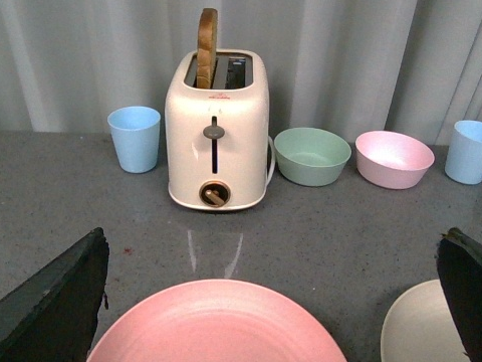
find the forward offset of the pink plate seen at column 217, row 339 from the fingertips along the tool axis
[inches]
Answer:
6.7 in.
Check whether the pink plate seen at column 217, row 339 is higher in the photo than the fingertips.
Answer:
No.
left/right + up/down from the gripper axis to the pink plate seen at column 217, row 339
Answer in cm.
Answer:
Left 2.6 cm / down 27.6 cm.
